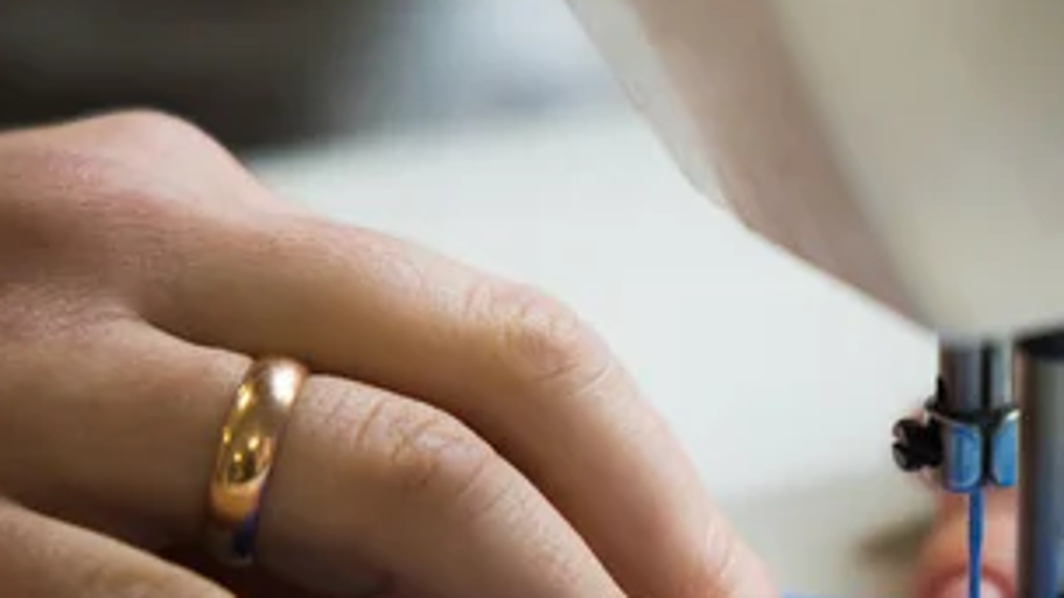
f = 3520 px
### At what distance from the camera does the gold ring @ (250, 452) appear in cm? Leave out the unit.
34.3

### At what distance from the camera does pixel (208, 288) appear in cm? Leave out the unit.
35.7

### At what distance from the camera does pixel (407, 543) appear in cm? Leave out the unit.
34.2

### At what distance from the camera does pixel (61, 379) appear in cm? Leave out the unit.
34.6

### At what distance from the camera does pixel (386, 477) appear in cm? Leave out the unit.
34.1

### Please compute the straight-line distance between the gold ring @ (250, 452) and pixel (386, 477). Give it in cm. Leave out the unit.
1.4

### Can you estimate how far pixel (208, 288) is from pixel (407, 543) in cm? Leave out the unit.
3.7

